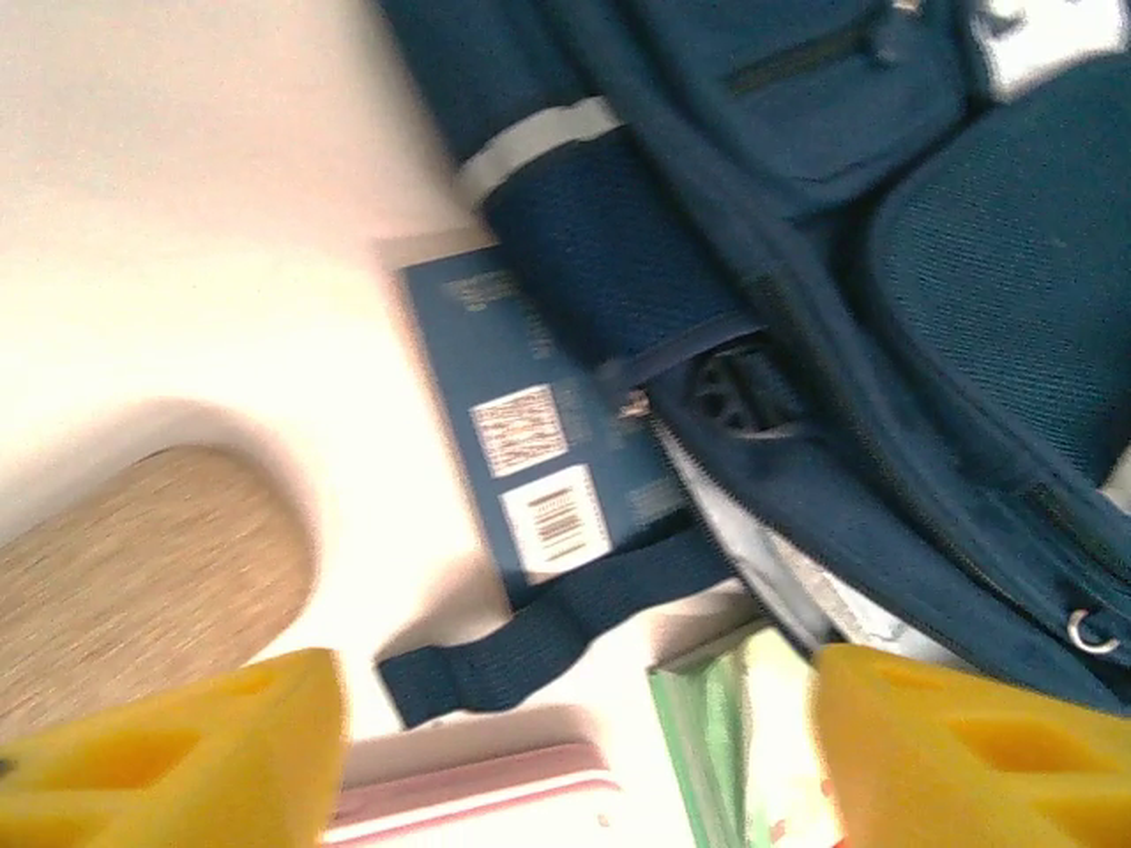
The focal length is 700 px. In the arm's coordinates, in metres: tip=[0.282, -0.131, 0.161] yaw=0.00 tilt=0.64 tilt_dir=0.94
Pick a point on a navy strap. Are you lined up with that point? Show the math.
Navy strap: at (488, 675)
Spot straight below the gripper: (398, 556)
Offset right in the image: about 0.027 m
Offset up in the image: about -0.038 m
Image right, in the arm's axes = (cos(yaw), sin(yaw)) = (cos(0.00), sin(0.00)) = (1.000, 0.000)
Image up, in the arm's axes = (-sin(yaw), cos(yaw)) = (0.000, 1.000)
Move = offset right * image right + offset up * image up = 0.027 * (1.000, 0.000) + (-0.038) * (0.000, 1.000) = (0.027, -0.038) m
Goal = tip + move = (0.282, -0.131) + (0.027, -0.038) = (0.309, -0.169) m
Length of the move = sqrt(0.027^2 + (-0.038)^2) = 0.047 m
Lined up (within 0.02 m)? 0.047 >= 0.02, so no
